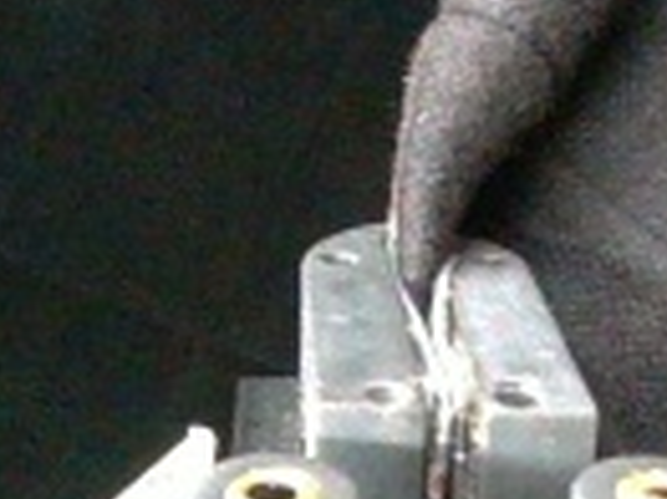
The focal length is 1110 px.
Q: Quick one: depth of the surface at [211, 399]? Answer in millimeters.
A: About 1472 mm.
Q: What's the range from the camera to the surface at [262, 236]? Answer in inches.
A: About 56.8 in.
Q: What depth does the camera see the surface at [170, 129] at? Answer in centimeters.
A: About 134.5 cm.
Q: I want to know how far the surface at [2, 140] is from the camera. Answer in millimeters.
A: About 1257 mm.
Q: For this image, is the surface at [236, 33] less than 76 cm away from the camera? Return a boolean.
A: False
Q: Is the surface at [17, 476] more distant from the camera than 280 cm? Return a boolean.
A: False
